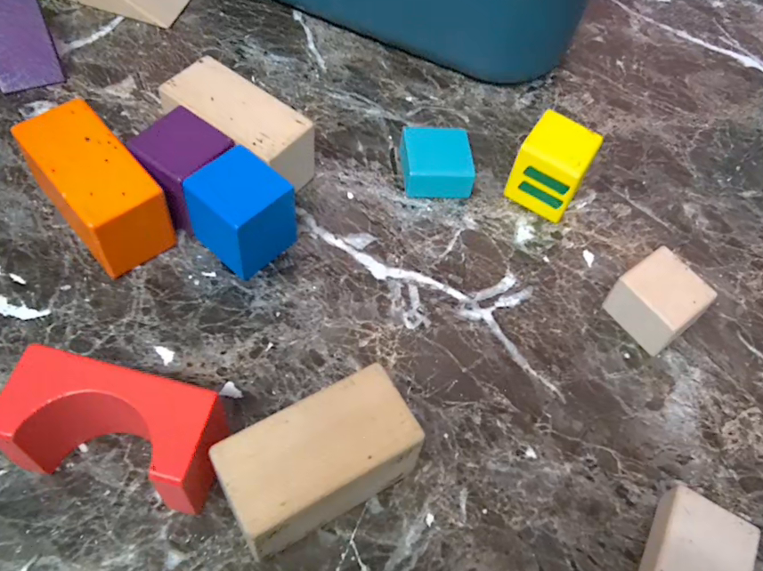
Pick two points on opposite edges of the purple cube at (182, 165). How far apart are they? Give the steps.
Real size: about 3.2 cm
Opposite edges: (158, 184), (224, 135)
Size in the image = sqrt((224 - 158)^2 + (184 - 135)^2) = 82 px
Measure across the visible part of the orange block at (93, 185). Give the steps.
Real size: about 3.2 cm
Opposite edges: (60, 212), (132, 156)
Size in the image = sqrt((132 - 60)^2 + (212 - 156)^2) = 91 px
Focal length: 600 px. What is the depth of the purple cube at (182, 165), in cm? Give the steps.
Distance = focal length * real size / size in the image = 600 * 3.2 / 82 = 23.4 cm
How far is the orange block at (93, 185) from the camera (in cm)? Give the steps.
Distance = focal length * real size / size in the image = 600 * 3.2 / 91 = 21.1 cm
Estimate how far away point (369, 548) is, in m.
0.20
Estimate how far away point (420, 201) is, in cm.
27.3
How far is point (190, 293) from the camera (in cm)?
23.6
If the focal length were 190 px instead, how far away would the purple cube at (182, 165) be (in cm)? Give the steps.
Distance = focal length * real size / size in the image = 190 * 3.2 / 82 = 7.4 cm
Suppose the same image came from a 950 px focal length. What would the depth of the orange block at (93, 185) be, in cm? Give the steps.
Distance = focal length * real size / size in the image = 950 * 3.2 / 91 = 33.4 cm
